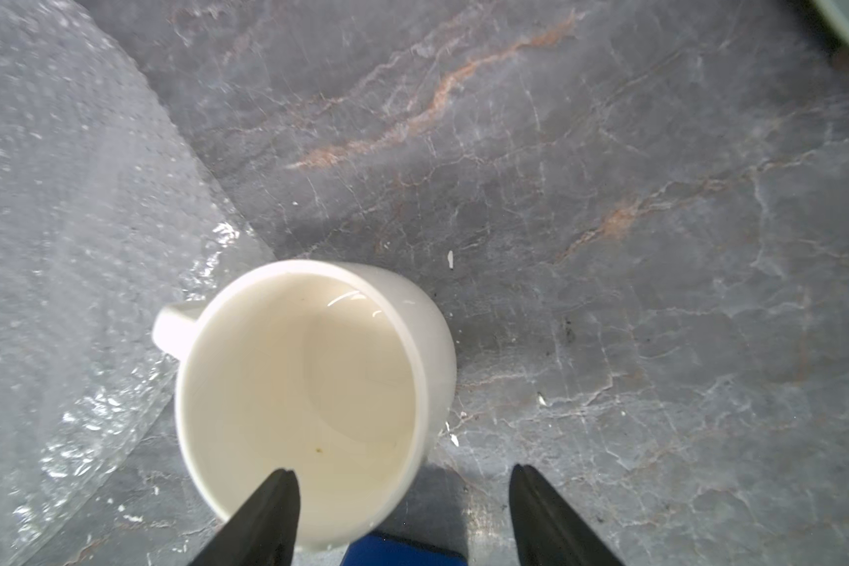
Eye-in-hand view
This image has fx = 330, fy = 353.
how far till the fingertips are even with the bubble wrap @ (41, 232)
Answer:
15.8 cm.
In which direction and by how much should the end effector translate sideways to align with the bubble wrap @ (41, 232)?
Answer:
Left: 25.2 cm.
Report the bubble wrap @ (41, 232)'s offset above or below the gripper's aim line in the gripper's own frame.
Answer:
Up: 2.2 cm.
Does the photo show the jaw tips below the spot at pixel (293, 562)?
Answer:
No.
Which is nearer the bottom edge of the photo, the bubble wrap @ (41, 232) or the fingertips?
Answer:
The fingertips.
